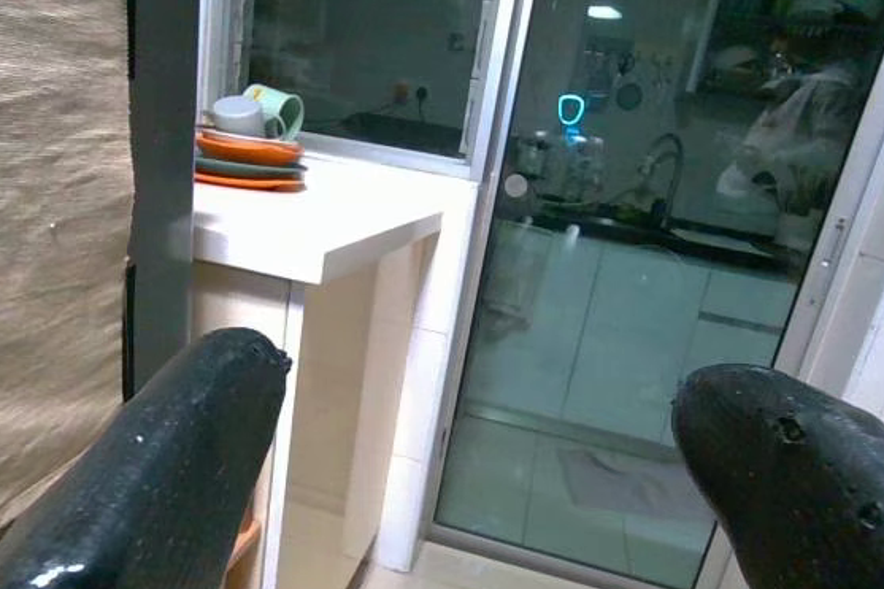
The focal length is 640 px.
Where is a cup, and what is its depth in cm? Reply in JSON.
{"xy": [281, 107], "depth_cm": 99.5}
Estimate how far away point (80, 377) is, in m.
0.420
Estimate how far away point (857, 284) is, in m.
1.015
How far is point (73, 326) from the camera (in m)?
0.405
